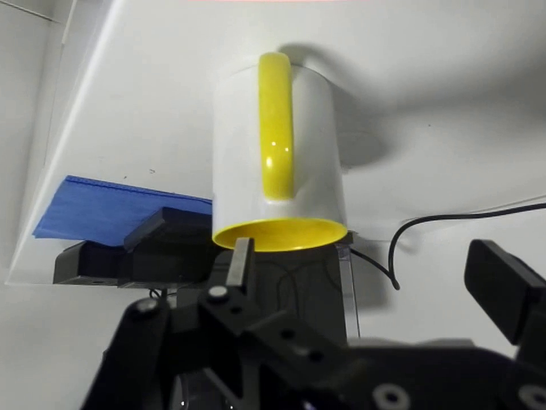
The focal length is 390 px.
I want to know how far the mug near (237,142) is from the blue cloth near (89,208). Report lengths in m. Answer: ~0.305 metres
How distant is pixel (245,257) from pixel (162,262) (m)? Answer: The distance is about 0.436 metres.
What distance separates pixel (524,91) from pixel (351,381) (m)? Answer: 0.278 metres
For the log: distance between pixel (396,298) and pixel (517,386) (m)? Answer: My estimate is 0.681 metres.
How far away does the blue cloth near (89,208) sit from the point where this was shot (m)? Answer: Maybe 0.455 metres.
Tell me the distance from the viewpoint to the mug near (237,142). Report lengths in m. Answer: I'd say 0.221 metres.
